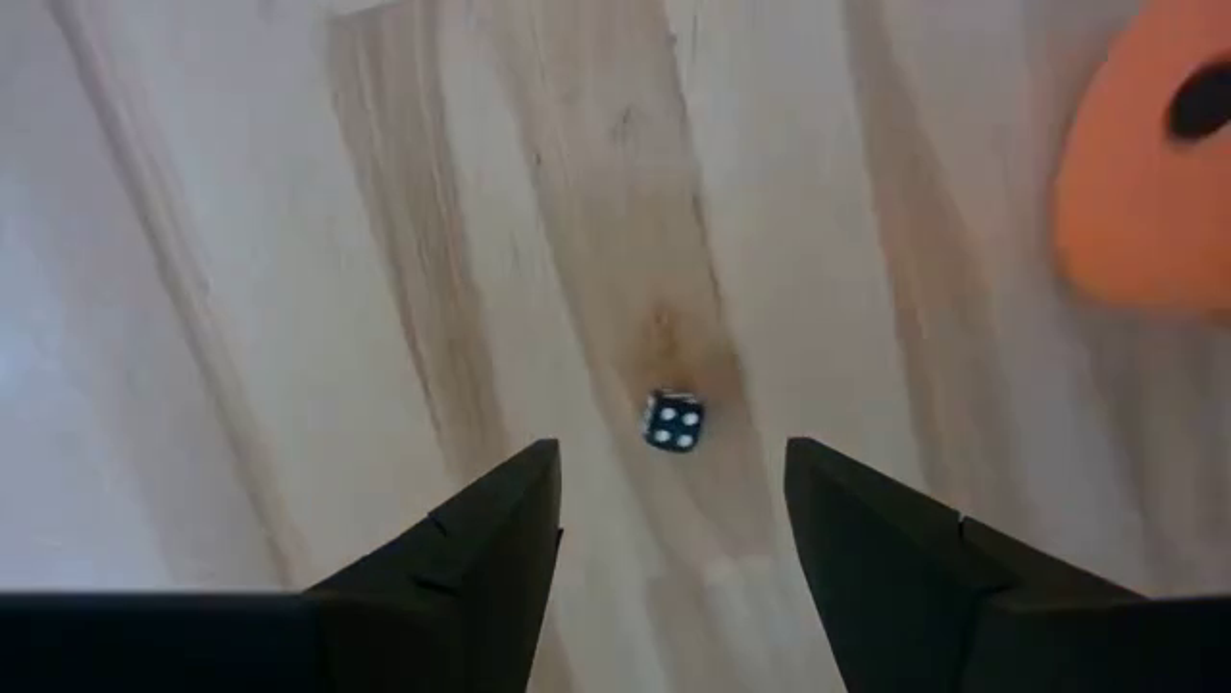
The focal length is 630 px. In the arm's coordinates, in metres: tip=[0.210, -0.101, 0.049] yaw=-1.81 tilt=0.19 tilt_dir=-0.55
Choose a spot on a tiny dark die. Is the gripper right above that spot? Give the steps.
Tiny dark die: pixel (672, 422)
Spot straight below the gripper: (647, 387)
Offset right in the picture ≈ 0.006 m
Offset up in the picture ≈ -0.007 m
Picture right, in the arm's axes = (cos(yaw), sin(yaw)) = (cos(-1.81), sin(-1.81)) = (-0.237, -0.972)
Picture up, in the arm's axes = (-sin(yaw), cos(yaw)) = (0.972, -0.237)
Move = offset right × picture right + offset up × picture up = 0.006 × (-0.237, -0.972) + (-0.007) × (0.972, -0.237) = (-0.008, -0.004) m
Target = tip + move = (0.210, -0.101) + (-0.008, -0.004) = (0.202, -0.105) m
Distance to move = √((-0.008)² + (-0.004)²) = 0.009 m
Lined up (within 0.02 m)? 0.009 < 0.02, so yes
